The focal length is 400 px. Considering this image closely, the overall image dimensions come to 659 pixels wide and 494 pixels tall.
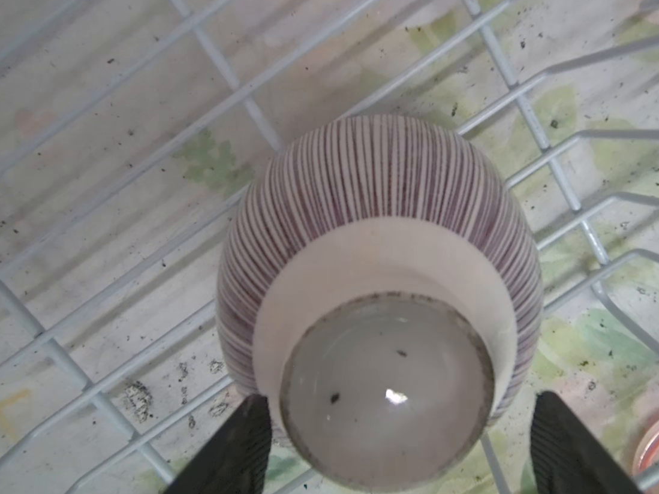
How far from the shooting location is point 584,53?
0.141 metres

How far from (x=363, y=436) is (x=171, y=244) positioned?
112mm

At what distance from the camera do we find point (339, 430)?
0.345 feet

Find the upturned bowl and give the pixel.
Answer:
(378, 242)

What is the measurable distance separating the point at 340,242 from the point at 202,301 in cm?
10.2

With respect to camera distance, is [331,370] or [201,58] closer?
[331,370]

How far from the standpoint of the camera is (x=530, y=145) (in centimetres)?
15.4

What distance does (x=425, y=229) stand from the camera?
0.341 feet

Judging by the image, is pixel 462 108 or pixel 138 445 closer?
pixel 462 108

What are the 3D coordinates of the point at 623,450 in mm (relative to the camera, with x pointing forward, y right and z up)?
(193, 147, -96)

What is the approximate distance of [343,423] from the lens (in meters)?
0.105

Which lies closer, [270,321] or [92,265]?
[270,321]

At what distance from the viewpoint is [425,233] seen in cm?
10.4

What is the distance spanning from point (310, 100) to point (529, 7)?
9.4 centimetres

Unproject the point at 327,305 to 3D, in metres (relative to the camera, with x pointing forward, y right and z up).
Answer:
(0.100, 0.000, -0.012)

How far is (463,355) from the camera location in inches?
3.73

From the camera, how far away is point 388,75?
153mm

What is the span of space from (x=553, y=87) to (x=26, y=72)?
0.671ft
